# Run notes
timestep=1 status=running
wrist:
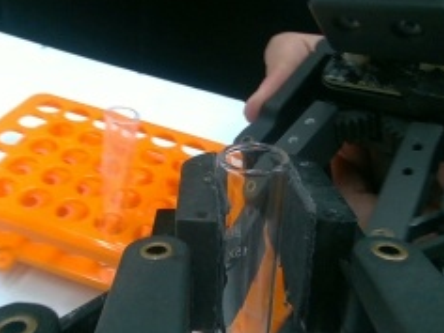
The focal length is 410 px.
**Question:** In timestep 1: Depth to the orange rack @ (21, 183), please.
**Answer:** 9.0 inches.

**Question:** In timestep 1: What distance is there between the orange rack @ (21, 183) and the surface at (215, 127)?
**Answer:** 8.1 inches.

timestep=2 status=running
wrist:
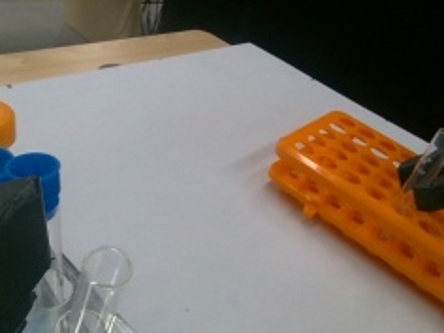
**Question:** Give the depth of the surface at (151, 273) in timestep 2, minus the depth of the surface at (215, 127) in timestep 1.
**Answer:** -5.3 inches.

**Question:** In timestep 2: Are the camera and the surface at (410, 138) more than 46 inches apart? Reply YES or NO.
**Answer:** NO.

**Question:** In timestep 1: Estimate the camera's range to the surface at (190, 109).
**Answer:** 16.4 inches.

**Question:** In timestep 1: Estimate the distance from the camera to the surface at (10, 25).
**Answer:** 48.8 inches.

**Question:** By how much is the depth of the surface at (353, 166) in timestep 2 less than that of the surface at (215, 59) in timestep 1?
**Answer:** 27.3 inches.

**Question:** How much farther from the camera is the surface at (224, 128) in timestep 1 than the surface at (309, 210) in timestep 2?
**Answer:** 2.3 inches.

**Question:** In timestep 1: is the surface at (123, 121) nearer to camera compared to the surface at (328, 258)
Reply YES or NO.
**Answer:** NO.

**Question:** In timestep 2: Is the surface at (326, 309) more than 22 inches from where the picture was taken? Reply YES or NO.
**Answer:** NO.

